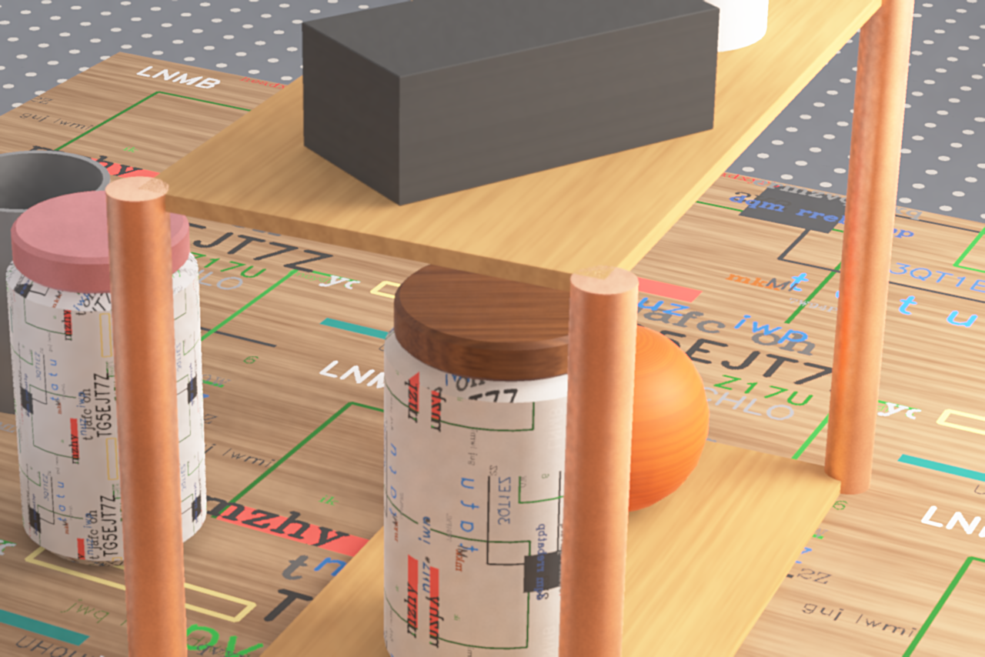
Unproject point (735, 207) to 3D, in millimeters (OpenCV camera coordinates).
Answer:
(127, -63, 1395)

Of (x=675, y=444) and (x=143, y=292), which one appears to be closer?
(x=143, y=292)

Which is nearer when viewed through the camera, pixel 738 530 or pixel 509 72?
pixel 509 72

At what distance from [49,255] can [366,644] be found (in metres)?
0.188

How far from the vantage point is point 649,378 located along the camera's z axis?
3.458 feet

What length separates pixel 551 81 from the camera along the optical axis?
844 millimetres

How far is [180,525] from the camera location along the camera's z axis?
88.8cm

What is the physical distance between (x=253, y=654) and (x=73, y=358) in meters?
0.131

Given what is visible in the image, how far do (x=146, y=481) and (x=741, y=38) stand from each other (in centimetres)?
27.1

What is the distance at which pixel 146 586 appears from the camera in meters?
0.890

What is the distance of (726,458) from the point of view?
3.726 feet

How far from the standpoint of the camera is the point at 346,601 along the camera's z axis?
1.026 meters

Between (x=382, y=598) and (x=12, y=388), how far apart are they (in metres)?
0.230

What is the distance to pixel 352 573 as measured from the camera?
1.045 m

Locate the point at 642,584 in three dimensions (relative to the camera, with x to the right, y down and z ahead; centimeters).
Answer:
(5.9, 10.0, 104.2)

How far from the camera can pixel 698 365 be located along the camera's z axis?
1229 millimetres

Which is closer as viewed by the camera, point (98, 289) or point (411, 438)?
point (411, 438)
